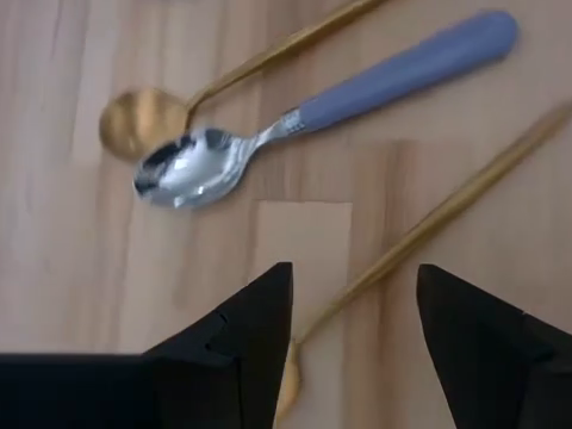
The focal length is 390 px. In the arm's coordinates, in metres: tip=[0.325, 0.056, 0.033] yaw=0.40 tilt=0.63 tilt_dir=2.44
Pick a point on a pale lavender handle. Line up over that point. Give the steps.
Pale lavender handle: pixel (473, 43)
Going straight down, the gripper lands at: (389, 288)
Offset right in the picture ≈ 0.038 m
Offset up in the picture ≈ 0.090 m
Picture right, in the arm's axes = (cos(yaw), sin(yaw)) = (cos(0.40), sin(0.40)) = (0.921, 0.389)
Picture up, in the arm's axes = (-sin(yaw), cos(yaw)) = (-0.389, 0.921)
Move = offset right × picture right + offset up × picture up = 0.038 × (0.921, 0.389) + 0.090 × (-0.389, 0.921) = (0.000, 0.098) m
New position = tip + move = (0.325, 0.056) + (0.000, 0.098) = (0.325, 0.154) m
Distance to move = √(0.000² + 0.098²) = 0.098 m
Lined up before the move (within 0.02 m)? 0.098 ≥ 0.02, so no
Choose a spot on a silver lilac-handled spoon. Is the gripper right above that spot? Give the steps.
Silver lilac-handled spoon: pixel (190, 172)
Going straight down, the gripper lands at: (389, 288)
Offset right in the picture ≈ -0.079 m
Offset up in the picture ≈ 0.050 m
Picture right, in the arm's axes = (cos(yaw), sin(yaw)) = (cos(0.40), sin(0.40)) = (0.921, 0.389)
Picture up, in the arm's axes = (-sin(yaw), cos(yaw)) = (-0.389, 0.921)
Move = offset right × picture right + offset up × picture up = -0.079 × (0.921, 0.389) + 0.050 × (-0.389, 0.921) = (-0.092, 0.015) m
New position = tip + move = (0.325, 0.056) + (-0.092, 0.015) = (0.233, 0.071) m
Distance to move = √((-0.092)² + 0.015²) = 0.093 m
Lined up (within 0.02 m)? 0.093 ≥ 0.02, so no
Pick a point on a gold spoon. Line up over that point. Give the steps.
Gold spoon: pixel (145, 118)
Going straight down, the gripper lands at: (389, 288)
Offset right in the picture ≈ -0.105 m
Offset up in the picture ≈ 0.078 m
Picture right, in the arm's axes = (cos(yaw), sin(yaw)) = (cos(0.40), sin(0.40)) = (0.921, 0.389)
Picture up, in the arm's axes = (-sin(yaw), cos(yaw)) = (-0.389, 0.921)
Move = offset right × picture right + offset up × picture up = -0.105 × (0.921, 0.389) + 0.078 × (-0.389, 0.921) = (-0.127, 0.031) m
New position = tip + move = (0.325, 0.056) + (-0.127, 0.031) = (0.198, 0.087) m
Distance to move = √((-0.127)² + 0.031²) = 0.131 m
Lined up before the move (within 0.02 m)? 0.131 ≥ 0.02, so no
